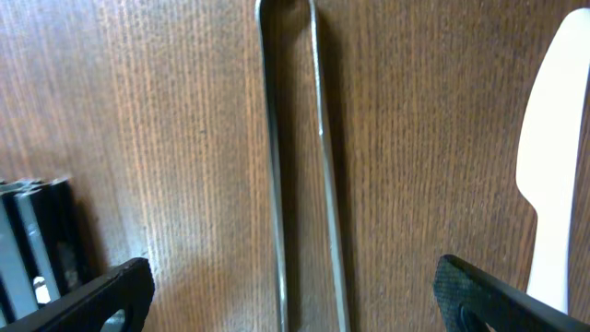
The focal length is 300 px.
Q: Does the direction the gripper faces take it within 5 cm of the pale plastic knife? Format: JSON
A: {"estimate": false}
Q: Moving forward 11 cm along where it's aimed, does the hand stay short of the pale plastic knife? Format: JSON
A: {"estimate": false}
